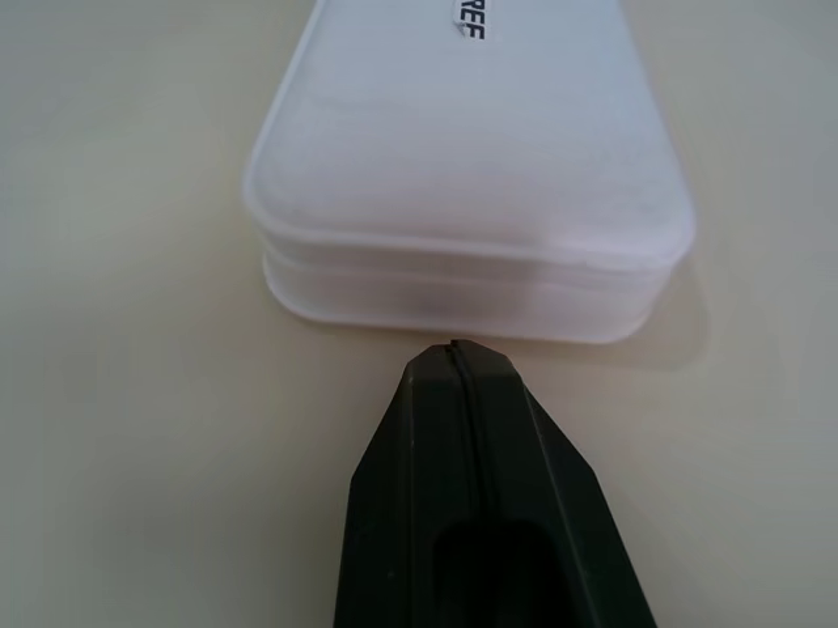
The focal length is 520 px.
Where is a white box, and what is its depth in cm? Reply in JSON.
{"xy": [447, 179], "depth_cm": 8.8}
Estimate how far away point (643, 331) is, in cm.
10.9
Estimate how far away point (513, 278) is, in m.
0.09
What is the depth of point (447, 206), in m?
0.09
